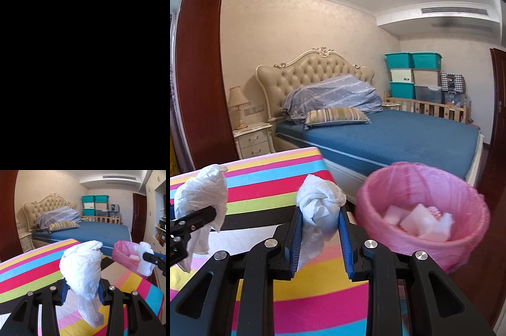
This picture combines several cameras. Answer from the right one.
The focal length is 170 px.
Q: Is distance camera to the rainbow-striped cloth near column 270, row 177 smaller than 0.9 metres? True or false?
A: True
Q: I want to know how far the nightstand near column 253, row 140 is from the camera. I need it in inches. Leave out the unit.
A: 62.6
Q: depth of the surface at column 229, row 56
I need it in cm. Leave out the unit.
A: 135.0
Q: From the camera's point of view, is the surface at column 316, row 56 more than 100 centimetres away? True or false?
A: True
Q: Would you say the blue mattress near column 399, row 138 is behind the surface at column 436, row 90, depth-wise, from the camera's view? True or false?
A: False
